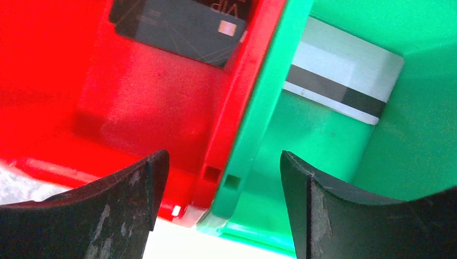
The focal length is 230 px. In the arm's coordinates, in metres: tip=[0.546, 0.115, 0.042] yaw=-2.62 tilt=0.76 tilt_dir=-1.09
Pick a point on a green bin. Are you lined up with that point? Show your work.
Green bin: pixel (402, 149)
Going straight down, the gripper lands at: (223, 157)
Gap right in the image ≈ 0.118 m
Gap up in the image ≈ 0.003 m
Image right, in the arm's axes = (cos(yaw), sin(yaw)) = (cos(-2.62), sin(-2.62)) = (-0.867, -0.498)
Image up, in the arm's axes = (-sin(yaw), cos(yaw)) = (0.498, -0.867)
Move = gap right × image right + gap up × image up = 0.118 × (-0.867, -0.498) + 0.003 × (0.498, -0.867) = (-0.101, -0.061) m
New position = tip + move = (0.546, 0.115) + (-0.101, -0.061) = (0.445, 0.054) m
Distance to move = √((-0.101)² + (-0.061)²) = 0.118 m
Lined up (within 0.02 m)? 0.118 ≥ 0.02, so no
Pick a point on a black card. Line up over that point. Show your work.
Black card: pixel (194, 28)
Going straight down, the gripper lands at: (223, 157)
Gap right in the image ≈ -0.021 m
Gap up in the image ≈ 0.087 m
Image right, in the arm's axes = (cos(yaw), sin(yaw)) = (cos(-2.62), sin(-2.62)) = (-0.867, -0.498)
Image up, in the arm's axes = (-sin(yaw), cos(yaw)) = (0.498, -0.867)
Move = gap right × image right + gap up × image up = -0.021 × (-0.867, -0.498) + 0.087 × (0.498, -0.867) = (0.062, -0.065) m
New position = tip + move = (0.546, 0.115) + (0.062, -0.065) = (0.608, 0.050) m
Distance to move = √(0.062² + (-0.065)²) = 0.090 m
Lined up before the move (within 0.02 m)? 0.090 ≥ 0.02, so no
